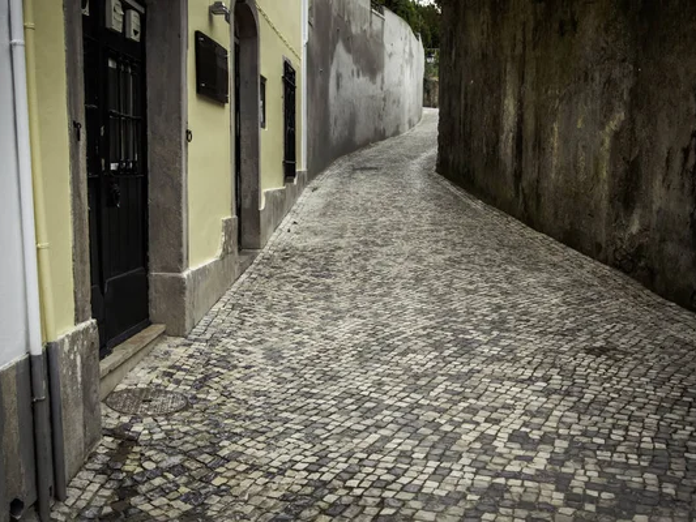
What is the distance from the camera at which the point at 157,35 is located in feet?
19.8

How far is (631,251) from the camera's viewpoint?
829cm

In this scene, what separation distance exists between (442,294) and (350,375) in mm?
2572

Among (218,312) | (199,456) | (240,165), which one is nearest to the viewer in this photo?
(199,456)

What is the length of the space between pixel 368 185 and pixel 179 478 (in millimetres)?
12391

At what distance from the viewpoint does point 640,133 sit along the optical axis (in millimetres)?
7981

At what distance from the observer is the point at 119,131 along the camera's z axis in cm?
553

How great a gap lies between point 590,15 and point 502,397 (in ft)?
19.7

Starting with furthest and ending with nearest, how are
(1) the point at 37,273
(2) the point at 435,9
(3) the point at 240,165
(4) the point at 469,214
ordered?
(2) the point at 435,9 > (4) the point at 469,214 > (3) the point at 240,165 > (1) the point at 37,273

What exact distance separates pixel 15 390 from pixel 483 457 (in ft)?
7.67

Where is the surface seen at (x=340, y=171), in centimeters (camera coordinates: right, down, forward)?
(-19, -216, 1824)

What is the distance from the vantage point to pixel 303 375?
5432 mm

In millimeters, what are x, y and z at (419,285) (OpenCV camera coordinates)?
(777, 261, 8145)

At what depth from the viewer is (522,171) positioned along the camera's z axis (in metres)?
11.6

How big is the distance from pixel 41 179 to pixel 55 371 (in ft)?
2.94

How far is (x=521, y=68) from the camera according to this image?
1157cm

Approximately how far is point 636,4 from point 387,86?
17996 mm

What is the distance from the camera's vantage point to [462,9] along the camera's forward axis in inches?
599

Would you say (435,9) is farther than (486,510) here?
Yes

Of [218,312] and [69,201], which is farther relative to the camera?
[218,312]

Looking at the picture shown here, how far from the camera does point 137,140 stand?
5.97 m

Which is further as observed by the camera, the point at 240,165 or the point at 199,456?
the point at 240,165

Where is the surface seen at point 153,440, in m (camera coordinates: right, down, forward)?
(-1.10, 1.02, 4.30)
